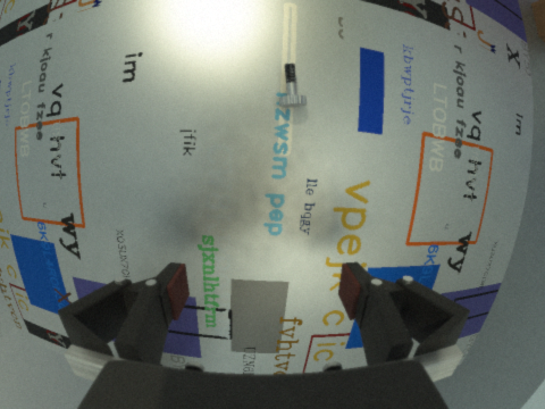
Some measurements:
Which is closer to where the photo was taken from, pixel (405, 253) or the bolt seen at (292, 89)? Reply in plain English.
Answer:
Between the bolt seen at (292, 89) and pixel (405, 253), the nearer to the camera turns out to be the bolt seen at (292, 89).
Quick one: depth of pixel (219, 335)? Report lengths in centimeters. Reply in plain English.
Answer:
In camera coordinates, pixel (219, 335) has a depth of 16.9 cm.
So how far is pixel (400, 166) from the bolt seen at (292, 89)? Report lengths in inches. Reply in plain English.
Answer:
Pixel (400, 166) and the bolt seen at (292, 89) are 3.2 in apart.
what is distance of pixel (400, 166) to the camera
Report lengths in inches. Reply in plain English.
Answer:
Pixel (400, 166) has a depth from the camera of 5.7 in.
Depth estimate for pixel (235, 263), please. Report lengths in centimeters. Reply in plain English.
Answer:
Looking through the camera, pixel (235, 263) is about 15.5 cm away.
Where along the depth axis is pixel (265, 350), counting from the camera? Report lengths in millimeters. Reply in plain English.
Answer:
The depth of pixel (265, 350) is 174 mm.
